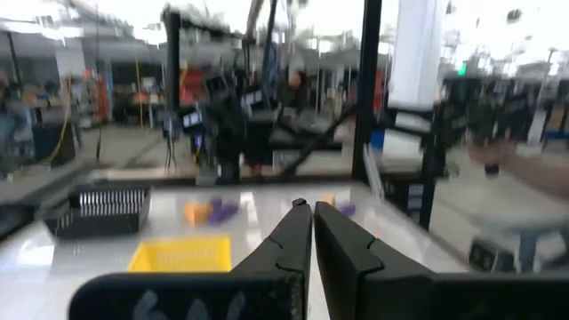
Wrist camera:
> Range to pixel x=330, y=233?
a) 211 millimetres
b) 342 millimetres
c) 80 millimetres
d) 130 millimetres
c
> Give the 3D distance separating pixel x=21, y=215 and pixel x=260, y=151.
a) 444 millimetres
b) 118 millimetres
c) 861 millimetres
d) 229 millimetres
c
> depth from camera for pixel x=425, y=247
a) 255 millimetres
b) 516 millimetres
b
> Estimate the distance between the camera and pixel x=233, y=95.
a) 305 millimetres
b) 553 millimetres
b
> Pixel x=21, y=277 is how far from the camera?
a) 218 millimetres
b) 762 millimetres
c) 117 millimetres
d) 408 millimetres
d
> How far is pixel x=221, y=119 from me, looking through this camera?
a) 976 millimetres
b) 550 millimetres
b
> Give the depth of pixel x=260, y=151 relative to the camera.
a) 1309 millimetres
b) 2647 millimetres
a
> Checking: how far is pixel x=21, y=215 from my camera right now?
a) 802 millimetres
b) 565 millimetres
c) 398 millimetres
b
